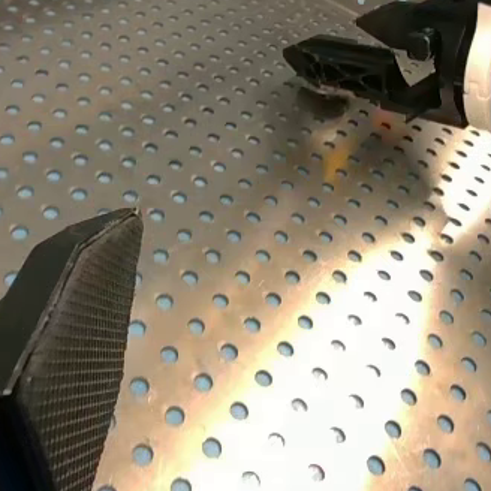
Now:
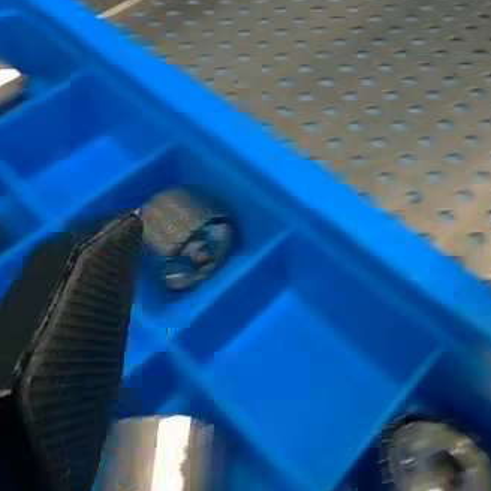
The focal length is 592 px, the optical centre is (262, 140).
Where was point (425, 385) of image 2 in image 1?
out of view
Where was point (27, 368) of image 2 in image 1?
on the gripper
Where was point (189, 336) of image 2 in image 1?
out of view
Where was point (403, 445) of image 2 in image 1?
out of view
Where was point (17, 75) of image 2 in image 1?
out of view
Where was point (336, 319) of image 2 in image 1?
out of view
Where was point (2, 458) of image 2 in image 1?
on the gripper
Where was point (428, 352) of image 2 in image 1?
out of view
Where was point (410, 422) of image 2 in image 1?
out of view
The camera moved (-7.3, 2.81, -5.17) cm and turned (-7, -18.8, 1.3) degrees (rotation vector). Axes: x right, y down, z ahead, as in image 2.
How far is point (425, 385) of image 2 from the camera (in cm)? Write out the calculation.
In image 1: out of view, so can't triangulate
Depth ~ 16.6 cm
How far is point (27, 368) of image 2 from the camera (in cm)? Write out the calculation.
In image 1: it moves with the camera, so can't triangulate
Depth ~ 6.3 cm
